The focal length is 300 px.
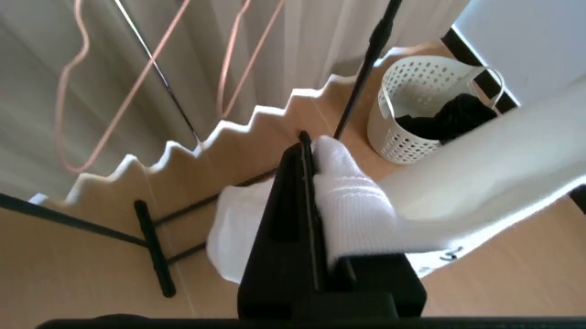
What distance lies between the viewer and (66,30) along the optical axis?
664 millimetres

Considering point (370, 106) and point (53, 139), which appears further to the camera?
point (370, 106)

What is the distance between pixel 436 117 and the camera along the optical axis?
1.149 metres

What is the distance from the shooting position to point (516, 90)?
137.4cm

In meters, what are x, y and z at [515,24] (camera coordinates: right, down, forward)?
(0.963, -0.610, 1.270)

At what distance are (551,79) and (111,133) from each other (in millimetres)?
1717

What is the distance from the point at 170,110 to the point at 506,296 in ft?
4.783

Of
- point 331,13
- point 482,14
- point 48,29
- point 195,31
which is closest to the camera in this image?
point 48,29

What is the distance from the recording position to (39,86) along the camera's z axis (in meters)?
0.745

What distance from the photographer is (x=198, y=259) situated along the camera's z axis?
3.812ft

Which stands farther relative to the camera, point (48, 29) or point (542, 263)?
point (542, 263)

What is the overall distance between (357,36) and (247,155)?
26.85 inches

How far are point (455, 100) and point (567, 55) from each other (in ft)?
1.733

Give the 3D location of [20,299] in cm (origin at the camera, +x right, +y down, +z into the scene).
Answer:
(-98.8, 49.0, 107.7)

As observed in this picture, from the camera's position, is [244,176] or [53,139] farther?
[244,176]

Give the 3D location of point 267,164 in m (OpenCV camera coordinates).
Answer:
(-0.102, -0.007, 1.318)

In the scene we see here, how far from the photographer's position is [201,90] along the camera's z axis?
1075 millimetres

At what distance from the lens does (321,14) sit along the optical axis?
3.345 ft

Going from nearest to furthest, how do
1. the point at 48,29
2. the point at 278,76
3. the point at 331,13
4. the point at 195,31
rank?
the point at 48,29
the point at 195,31
the point at 331,13
the point at 278,76

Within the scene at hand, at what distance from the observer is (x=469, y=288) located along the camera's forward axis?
1178 millimetres

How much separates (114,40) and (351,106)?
2.007ft

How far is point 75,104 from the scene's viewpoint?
2.754 feet

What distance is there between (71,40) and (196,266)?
840 millimetres
